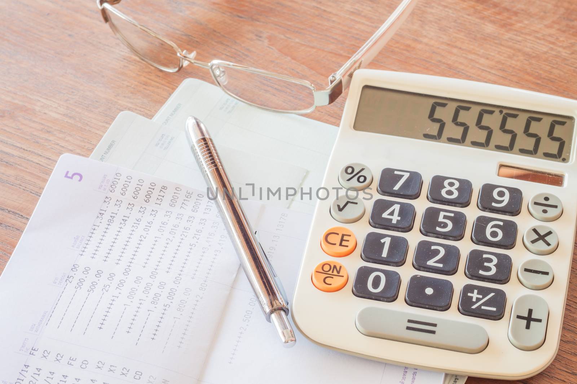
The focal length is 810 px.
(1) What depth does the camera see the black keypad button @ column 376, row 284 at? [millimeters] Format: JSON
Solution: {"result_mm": 382}
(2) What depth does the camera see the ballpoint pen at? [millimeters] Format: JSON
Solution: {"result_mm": 407}
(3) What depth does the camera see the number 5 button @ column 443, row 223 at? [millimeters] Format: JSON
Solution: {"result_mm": 396}
